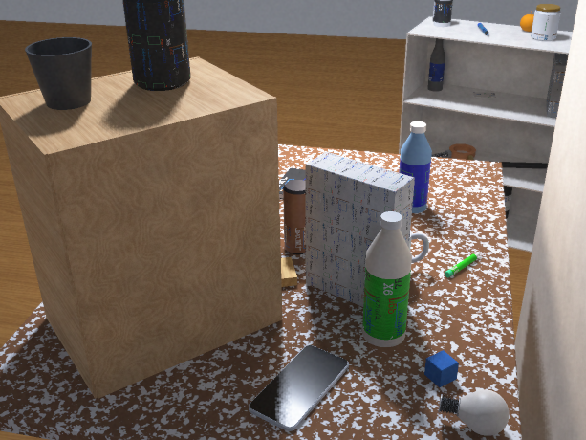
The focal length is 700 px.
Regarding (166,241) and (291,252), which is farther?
(291,252)

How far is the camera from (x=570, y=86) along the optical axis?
1448 mm

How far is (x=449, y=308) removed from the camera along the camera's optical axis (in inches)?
46.01

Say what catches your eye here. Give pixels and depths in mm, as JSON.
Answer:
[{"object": "phone", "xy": [298, 387], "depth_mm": 1001}, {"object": "can", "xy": [294, 217], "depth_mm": 1271}, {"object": "bottle", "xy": [417, 164], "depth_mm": 1388}]

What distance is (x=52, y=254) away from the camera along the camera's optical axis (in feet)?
3.118

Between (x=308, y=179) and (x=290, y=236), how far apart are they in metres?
0.195

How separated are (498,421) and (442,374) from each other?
0.116 metres

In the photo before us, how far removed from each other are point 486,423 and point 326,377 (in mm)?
233

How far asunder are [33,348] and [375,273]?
54.1 cm

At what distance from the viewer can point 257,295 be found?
1.092 metres

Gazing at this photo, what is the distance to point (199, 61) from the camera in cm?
110.1

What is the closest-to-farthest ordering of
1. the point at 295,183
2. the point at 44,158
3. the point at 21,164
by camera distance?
the point at 44,158 < the point at 21,164 < the point at 295,183

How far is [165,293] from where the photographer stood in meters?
0.989

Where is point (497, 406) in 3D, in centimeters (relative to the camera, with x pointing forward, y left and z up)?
(90.3, -26.2, -23.8)

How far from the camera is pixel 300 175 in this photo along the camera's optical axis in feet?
5.161

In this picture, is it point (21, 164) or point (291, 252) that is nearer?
point (21, 164)

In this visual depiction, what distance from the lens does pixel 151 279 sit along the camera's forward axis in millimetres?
965

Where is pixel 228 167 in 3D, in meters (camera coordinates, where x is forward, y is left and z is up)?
(0.961, 0.087, 0.071)
